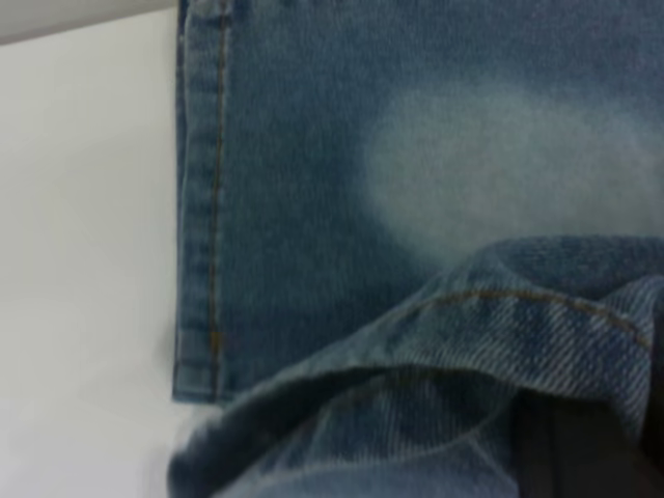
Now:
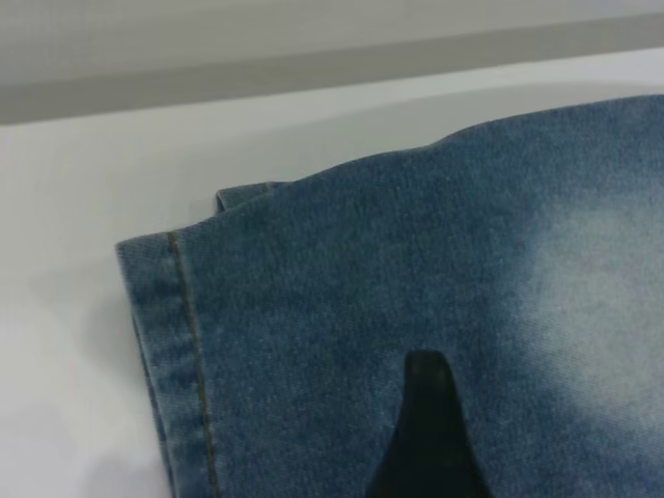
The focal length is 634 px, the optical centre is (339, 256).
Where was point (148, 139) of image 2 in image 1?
[112, 49]
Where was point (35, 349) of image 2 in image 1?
[38, 221]
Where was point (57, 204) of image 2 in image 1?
[43, 108]
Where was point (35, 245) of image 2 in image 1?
[30, 141]
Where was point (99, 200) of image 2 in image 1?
[76, 102]
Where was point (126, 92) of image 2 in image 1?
[91, 15]
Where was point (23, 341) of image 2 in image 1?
[28, 216]
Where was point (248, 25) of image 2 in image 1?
out of view
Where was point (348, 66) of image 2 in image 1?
out of view
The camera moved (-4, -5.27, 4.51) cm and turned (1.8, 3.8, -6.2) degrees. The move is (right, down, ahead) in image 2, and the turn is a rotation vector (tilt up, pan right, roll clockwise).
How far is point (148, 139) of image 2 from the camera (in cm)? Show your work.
Match in image 1: (112, 49)
Lens distortion: small
With the camera's turn undone = (112, 49) rotated by (-1.8, -3.8, 6.2) degrees = (89, 40)
Disparity in y = 40 − 139 = -99 px
Pixels from centre = 40 − 256 = -216 px
Depth = (focal length × move down − pixels from centre × move ahead) ÷ disparity = (634 × (-5.27) − (-216) × 4.51) ÷ (-99) = (-3341.18 − (-974.16)) ÷ (-99) = -2367.02 ÷ (-99) = 23.9 cm
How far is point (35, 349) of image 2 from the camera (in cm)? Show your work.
Match in image 1: (38, 221)
Lens distortion: small
With the camera's turn undone = (38, 221) rotated by (-1.8, -3.8, 6.2) degrees = (-10, 204)
Disparity in y = 204 − 349 = -145 px
Pixels from centre = 204 − 256 = -52 px
Depth = (focal length × move down − pixels from centre × move ahead) ÷ disparity = (634 × (-5.27) − (-52) × 4.51) ÷ (-145) = (-3341.18 − (-234.52)) ÷ (-145) = -3106.66 ÷ (-145) = 21.4 cm
